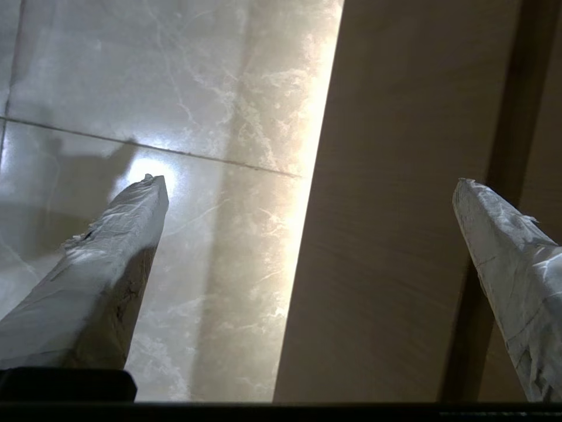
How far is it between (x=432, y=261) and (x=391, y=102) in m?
0.179

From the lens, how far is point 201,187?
68.6cm

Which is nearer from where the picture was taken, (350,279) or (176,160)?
(350,279)

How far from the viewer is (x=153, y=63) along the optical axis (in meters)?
0.626

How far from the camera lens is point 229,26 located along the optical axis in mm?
673

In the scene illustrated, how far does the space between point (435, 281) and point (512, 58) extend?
185 millimetres

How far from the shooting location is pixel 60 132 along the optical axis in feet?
1.910

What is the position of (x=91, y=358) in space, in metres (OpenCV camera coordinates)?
(-0.036, 0.028, 0.070)

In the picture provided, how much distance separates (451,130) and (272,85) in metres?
0.456

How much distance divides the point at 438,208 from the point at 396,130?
4.14 inches

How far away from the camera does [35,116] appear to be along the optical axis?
1.856 feet

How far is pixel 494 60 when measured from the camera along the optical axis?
301mm

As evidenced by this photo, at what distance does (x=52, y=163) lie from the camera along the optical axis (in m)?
0.582

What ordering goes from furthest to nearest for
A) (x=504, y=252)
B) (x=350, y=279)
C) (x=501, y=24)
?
(x=350, y=279), (x=501, y=24), (x=504, y=252)

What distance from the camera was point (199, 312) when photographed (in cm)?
71.2

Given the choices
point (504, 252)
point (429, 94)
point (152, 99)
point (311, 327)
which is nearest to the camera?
point (504, 252)

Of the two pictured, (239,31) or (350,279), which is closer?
(350,279)

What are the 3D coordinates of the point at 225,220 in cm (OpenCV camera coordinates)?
(-10.6, 1.9, 71.2)

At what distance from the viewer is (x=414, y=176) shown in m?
0.360

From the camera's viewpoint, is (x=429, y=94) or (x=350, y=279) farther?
(x=350, y=279)

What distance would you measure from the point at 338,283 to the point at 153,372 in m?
0.441

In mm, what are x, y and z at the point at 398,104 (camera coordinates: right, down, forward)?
(123, -112, 396)

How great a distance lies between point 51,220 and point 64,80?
0.713 ft
